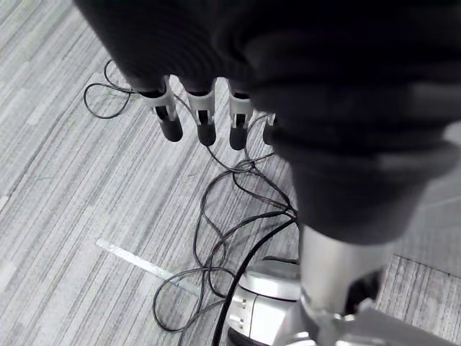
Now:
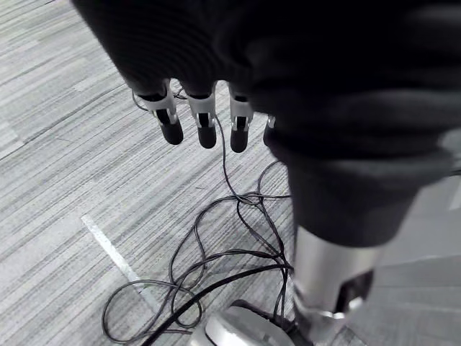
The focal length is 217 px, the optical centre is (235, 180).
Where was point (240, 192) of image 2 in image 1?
[231, 164]
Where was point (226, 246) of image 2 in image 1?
[237, 217]
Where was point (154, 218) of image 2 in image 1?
[162, 218]
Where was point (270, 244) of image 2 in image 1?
[275, 201]
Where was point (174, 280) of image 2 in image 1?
[203, 263]
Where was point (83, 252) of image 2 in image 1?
[112, 272]
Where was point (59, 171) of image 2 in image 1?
[54, 209]
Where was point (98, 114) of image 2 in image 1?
[64, 141]
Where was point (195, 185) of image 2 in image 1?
[187, 173]
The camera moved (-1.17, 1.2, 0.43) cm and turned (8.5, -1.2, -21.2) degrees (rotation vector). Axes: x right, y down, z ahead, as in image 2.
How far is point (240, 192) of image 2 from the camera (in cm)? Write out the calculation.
In image 1: (231, 164)
Lens distortion: small
Corrected for the turn = (231, 164) rotated by (-8.5, 1.2, 21.2) degrees = (236, 196)
Parallax in x = 236 - 240 = -4 px, too small to triangulate
Depth by eye ~ 60.4 cm
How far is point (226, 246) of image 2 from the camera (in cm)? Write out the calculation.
In image 1: (237, 217)
Lens distortion: small
Corrected for the turn = (237, 217) rotated by (-8.5, 1.2, 21.2) degrees = (222, 249)
Parallax in x = 222 - 226 = -4 px, too small to triangulate
Depth by eye ~ 54.2 cm
